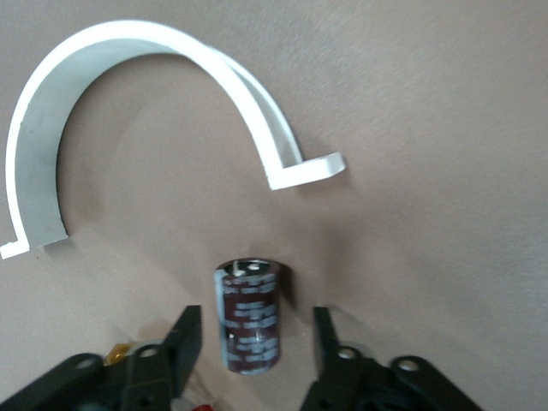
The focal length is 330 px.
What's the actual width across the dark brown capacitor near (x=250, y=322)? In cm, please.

2.8 cm

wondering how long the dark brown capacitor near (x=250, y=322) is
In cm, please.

About 5.2 cm.

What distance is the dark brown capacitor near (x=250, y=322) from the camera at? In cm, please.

It's 14.7 cm away.

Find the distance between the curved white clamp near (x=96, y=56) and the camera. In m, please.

Close to 0.160 m.

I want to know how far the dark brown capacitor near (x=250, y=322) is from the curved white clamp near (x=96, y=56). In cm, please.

Close to 14.6 cm.

